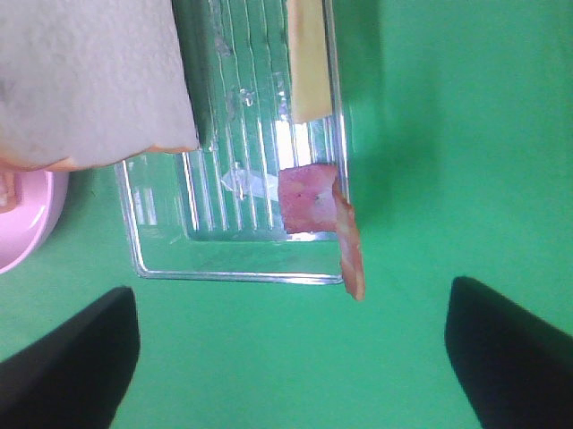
For the fingertips to be even with the tray located at column 201, row 214, the arm must advance 0.183 m.
For alignment with the tray located at column 201, row 214, the direction of travel is left.
